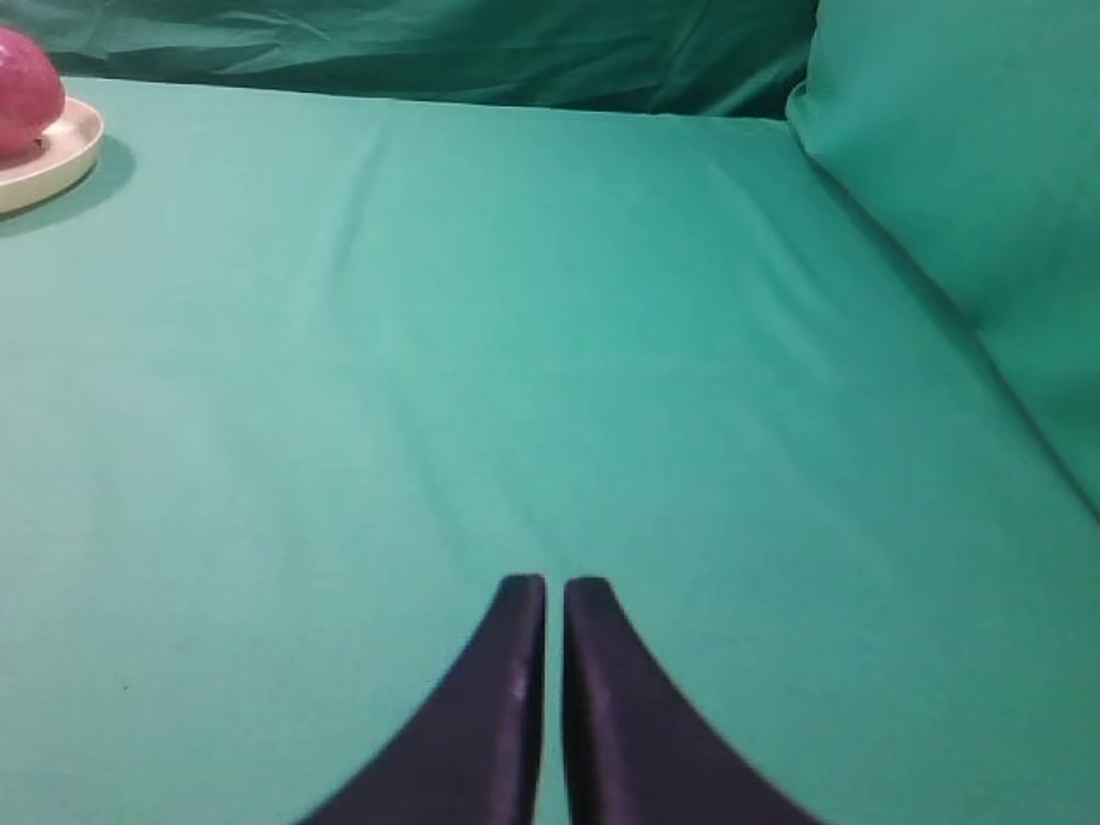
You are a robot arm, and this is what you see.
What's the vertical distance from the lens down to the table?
The camera is at 23.5 centimeters.
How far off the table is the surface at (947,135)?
It's 7.7 centimeters up.
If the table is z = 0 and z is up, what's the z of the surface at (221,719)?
It's 0.0 centimeters up.
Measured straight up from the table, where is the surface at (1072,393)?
It's 3.0 centimeters up.
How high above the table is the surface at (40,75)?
It's 5.0 centimeters up.
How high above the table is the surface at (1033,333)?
It's 3.5 centimeters up.
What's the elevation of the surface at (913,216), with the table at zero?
Its height is 2.9 centimeters.
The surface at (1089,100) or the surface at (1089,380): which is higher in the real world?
The surface at (1089,100) is higher.
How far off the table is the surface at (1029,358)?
Its height is 2.4 centimeters.
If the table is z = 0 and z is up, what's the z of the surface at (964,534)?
Its height is 0.0 centimeters.
